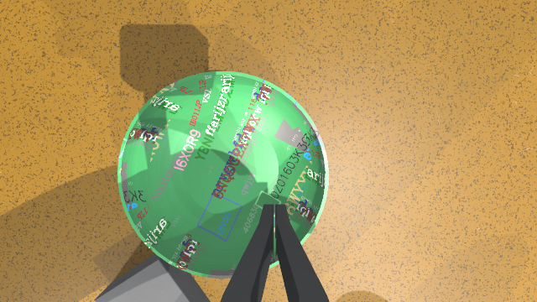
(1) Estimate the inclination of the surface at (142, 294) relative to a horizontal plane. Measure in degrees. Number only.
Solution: 0
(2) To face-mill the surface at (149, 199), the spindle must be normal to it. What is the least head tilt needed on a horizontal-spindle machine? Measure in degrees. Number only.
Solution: 40
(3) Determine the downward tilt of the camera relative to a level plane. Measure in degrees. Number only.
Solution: 85
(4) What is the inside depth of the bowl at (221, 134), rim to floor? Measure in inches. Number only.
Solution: 1.4
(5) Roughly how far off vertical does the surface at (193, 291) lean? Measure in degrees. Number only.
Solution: 0
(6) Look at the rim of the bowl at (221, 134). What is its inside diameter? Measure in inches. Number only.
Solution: 5.4
